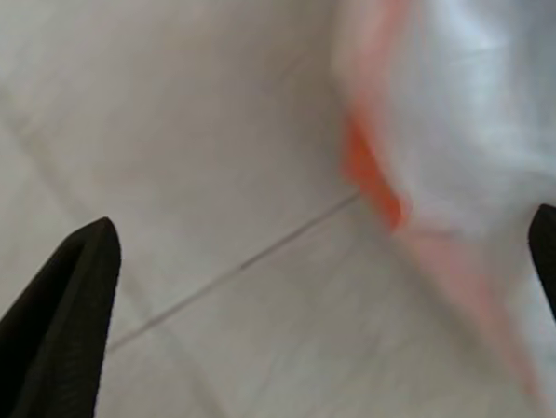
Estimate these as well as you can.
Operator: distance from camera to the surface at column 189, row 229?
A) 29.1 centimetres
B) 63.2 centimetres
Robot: A
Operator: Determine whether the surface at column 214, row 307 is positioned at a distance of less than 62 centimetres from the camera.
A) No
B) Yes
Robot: B
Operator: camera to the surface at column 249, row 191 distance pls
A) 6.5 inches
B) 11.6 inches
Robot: B
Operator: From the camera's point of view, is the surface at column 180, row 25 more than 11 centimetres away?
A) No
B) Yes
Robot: B
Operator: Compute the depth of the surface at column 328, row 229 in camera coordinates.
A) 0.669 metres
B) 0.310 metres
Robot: B
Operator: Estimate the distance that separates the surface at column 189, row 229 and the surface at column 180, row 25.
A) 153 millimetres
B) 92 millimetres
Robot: B
